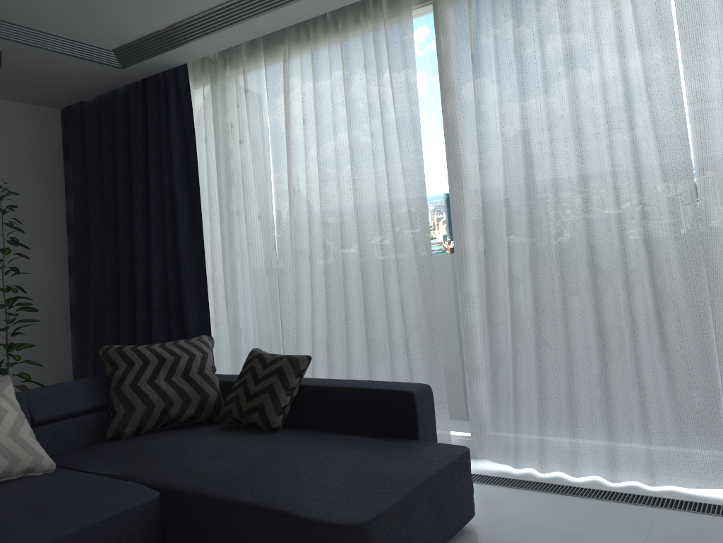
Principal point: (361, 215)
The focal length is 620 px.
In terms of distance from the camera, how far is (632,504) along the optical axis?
2545mm

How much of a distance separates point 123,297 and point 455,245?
2.65 meters

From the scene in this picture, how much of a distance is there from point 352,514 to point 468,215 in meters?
1.69

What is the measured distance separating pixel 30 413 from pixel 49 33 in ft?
7.09

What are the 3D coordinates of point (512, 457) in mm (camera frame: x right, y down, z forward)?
(738, 1178, 3039)

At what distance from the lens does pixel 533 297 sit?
2981 mm

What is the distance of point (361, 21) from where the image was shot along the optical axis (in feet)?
12.0

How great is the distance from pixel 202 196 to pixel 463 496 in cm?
278

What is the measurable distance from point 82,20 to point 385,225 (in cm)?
208

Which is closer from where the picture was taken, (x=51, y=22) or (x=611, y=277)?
(x=611, y=277)

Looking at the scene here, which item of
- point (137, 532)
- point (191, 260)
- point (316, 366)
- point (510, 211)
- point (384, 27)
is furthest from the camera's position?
point (191, 260)

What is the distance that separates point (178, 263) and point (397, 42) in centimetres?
221

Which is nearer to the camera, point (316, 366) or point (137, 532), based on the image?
point (137, 532)

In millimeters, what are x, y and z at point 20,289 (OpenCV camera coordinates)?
(-2362, 511, 4324)

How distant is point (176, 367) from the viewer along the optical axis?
3.17 metres

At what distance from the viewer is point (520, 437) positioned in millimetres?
3023

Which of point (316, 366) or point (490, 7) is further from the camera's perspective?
point (316, 366)

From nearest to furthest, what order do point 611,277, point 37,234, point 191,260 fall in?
1. point 611,277
2. point 191,260
3. point 37,234

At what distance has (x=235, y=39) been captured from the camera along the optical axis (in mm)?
3981

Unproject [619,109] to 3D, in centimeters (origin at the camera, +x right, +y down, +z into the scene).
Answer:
(118, -48, 284)

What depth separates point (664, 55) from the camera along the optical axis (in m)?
2.71

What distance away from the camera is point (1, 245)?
4.71 meters

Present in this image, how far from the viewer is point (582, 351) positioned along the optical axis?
9.52ft
